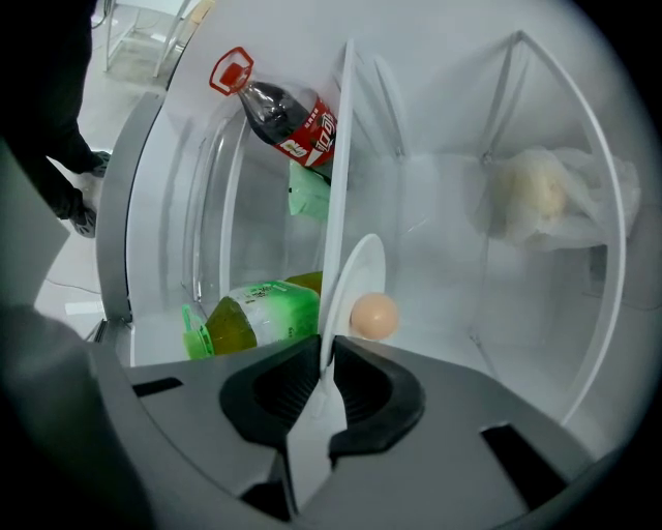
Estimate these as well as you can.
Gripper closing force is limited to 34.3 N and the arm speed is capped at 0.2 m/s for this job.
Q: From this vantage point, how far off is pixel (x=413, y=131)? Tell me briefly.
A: 23.0 cm from the camera.
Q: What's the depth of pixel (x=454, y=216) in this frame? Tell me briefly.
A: It's roughly 27.5 cm from the lens.
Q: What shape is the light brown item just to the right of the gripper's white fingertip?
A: It is a smooth, rounded oval.
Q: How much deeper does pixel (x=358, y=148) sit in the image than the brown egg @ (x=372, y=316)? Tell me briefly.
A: 17.9 cm.
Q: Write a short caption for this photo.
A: A gripper reaches into a white compartment holding drinks, an egg and a plastic bag.
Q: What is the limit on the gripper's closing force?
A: The gripper's closing force is limited to 34.3 N.
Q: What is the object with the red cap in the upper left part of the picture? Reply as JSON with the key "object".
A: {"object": "bottle of cola"}
